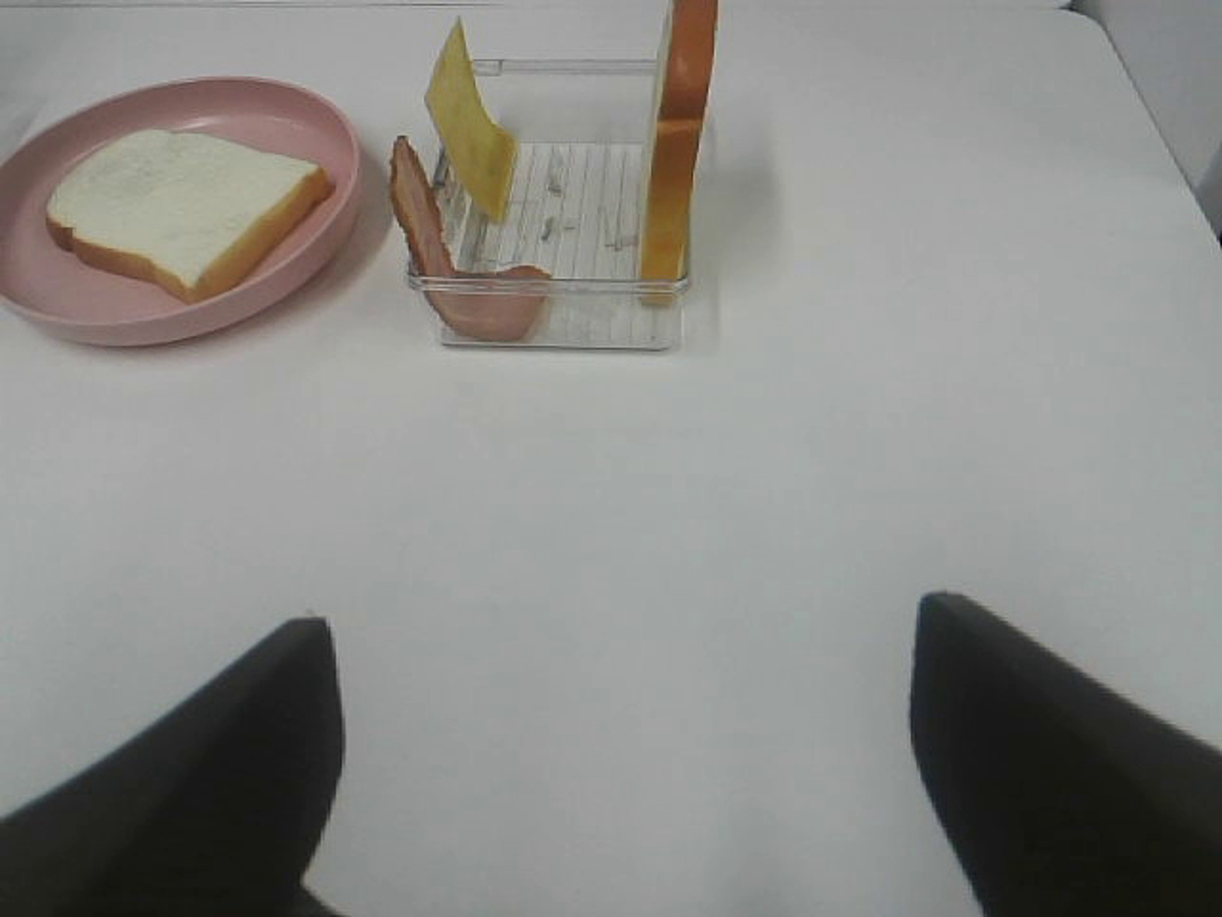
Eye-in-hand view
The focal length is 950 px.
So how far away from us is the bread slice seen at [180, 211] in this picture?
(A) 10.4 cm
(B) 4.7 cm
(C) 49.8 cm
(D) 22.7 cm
(C)
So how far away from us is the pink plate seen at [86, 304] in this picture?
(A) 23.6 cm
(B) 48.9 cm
(B)
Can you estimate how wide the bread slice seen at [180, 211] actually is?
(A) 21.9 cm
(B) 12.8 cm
(B)
